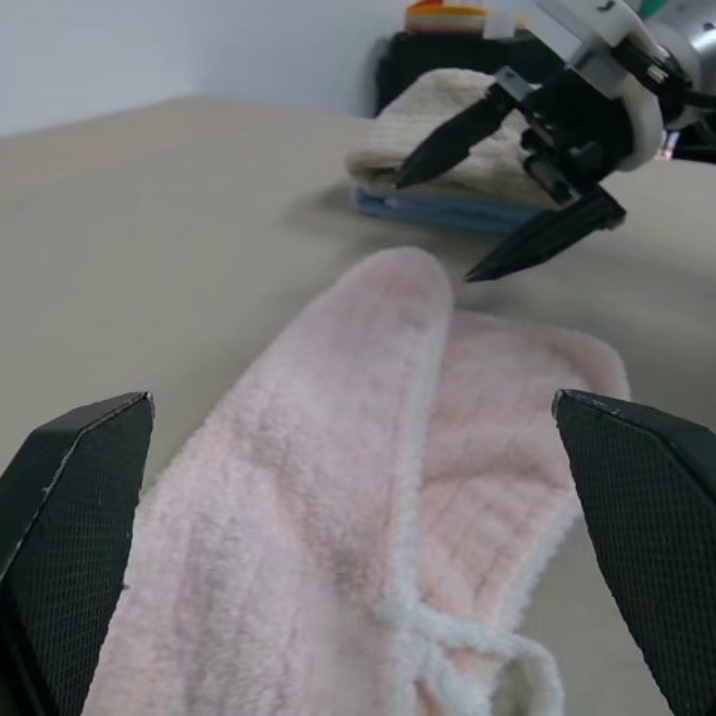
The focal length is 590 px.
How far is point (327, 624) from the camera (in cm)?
15.9
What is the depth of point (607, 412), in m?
0.086
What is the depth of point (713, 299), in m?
0.341
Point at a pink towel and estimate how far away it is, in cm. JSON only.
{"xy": [346, 540], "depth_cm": 18.0}
